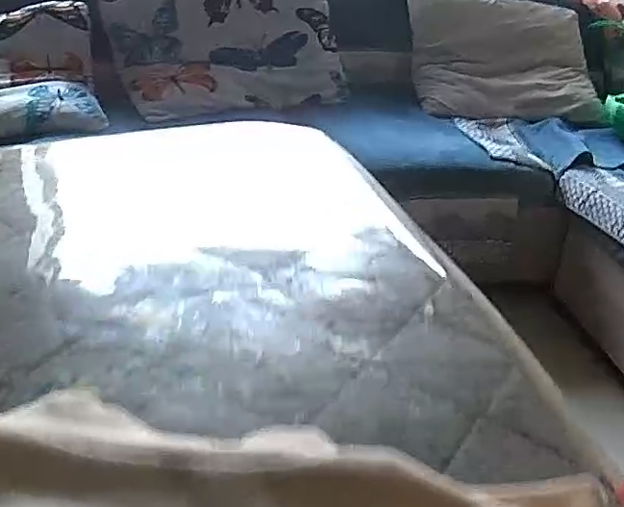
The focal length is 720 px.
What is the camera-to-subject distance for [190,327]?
1.000 ft

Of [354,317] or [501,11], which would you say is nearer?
[354,317]

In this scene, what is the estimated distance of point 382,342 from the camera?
306mm

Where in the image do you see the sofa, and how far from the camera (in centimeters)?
(421, 150), 160.0 centimeters

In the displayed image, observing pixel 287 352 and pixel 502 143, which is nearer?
pixel 287 352

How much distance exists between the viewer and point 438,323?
0.324 meters

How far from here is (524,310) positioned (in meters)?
1.663

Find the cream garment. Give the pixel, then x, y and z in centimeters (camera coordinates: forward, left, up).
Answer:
[162,506], at (18.6, 4.1, -7.0)

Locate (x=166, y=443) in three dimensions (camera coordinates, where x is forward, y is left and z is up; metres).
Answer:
(0.202, 0.042, -0.056)

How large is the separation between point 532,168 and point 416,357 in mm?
1380

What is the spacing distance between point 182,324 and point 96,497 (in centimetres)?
12.6

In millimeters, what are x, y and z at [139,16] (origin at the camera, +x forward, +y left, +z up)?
(1774, 415, 635)

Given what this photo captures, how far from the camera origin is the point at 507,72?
78.26 inches

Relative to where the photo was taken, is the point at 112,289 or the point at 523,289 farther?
the point at 523,289

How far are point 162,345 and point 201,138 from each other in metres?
0.287

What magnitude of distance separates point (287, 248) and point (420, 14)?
5.843 ft

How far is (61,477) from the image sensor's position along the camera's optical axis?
0.622ft

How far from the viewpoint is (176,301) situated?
32.4 cm

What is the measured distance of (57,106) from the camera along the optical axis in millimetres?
1580
